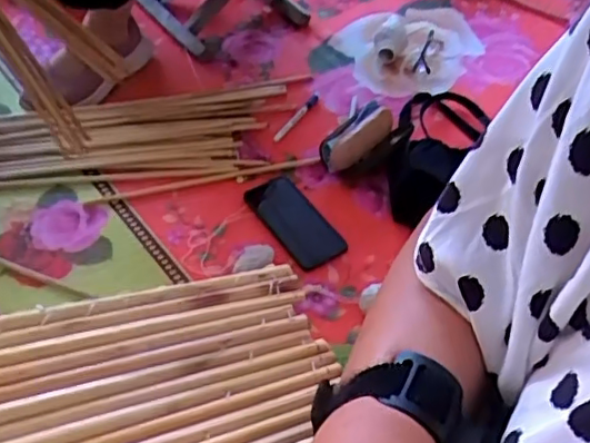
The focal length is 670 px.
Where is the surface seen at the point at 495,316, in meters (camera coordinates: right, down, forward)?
(0.095, 0.045, 0.321)

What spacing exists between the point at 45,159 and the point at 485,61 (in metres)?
0.784

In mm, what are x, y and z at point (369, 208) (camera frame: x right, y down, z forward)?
(108, -19, 980)

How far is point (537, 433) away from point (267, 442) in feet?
0.400

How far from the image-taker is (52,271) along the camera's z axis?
0.851m

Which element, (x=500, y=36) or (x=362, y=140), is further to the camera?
(x=500, y=36)

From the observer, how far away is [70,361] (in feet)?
0.969

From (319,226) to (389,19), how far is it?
1.621 ft

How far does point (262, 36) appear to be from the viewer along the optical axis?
112.5cm

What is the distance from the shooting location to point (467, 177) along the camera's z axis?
334mm

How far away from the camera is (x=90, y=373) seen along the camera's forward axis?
297 millimetres

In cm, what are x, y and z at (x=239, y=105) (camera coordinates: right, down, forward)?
(-8.6, -17.9, 104.2)

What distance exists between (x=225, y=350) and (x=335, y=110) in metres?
0.790

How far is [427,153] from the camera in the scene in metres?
0.988

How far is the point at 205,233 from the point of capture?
35.75 inches

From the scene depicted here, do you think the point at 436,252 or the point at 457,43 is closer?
the point at 436,252

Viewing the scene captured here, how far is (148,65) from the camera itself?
3.387ft

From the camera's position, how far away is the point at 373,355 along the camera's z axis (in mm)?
312

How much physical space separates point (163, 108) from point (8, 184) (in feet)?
0.810

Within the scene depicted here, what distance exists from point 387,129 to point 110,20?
0.439 m

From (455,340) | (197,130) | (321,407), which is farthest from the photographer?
(197,130)

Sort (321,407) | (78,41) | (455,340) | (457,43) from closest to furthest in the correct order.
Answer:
(321,407) → (455,340) → (78,41) → (457,43)

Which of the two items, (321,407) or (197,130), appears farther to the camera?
(197,130)
